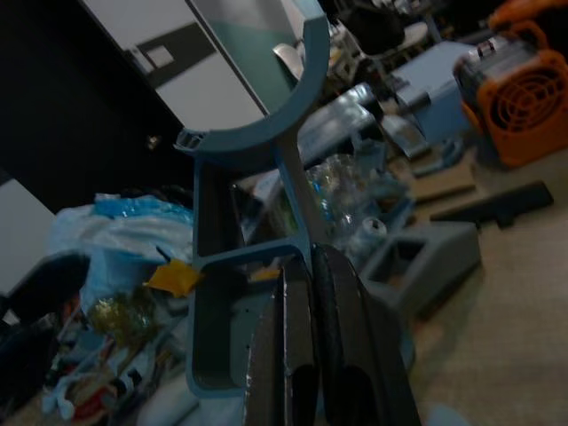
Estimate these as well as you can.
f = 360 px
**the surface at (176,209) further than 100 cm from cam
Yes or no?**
no

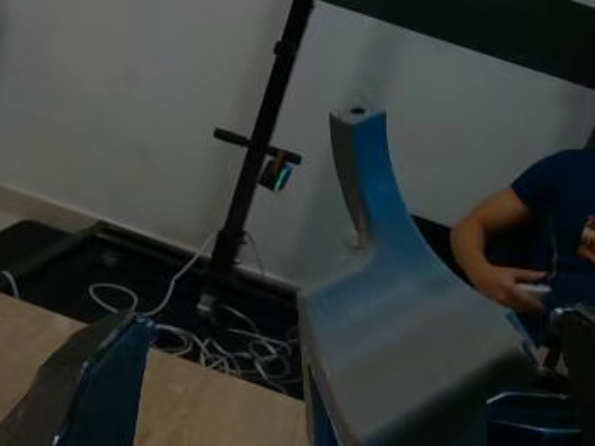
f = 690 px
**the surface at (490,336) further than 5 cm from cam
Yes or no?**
yes

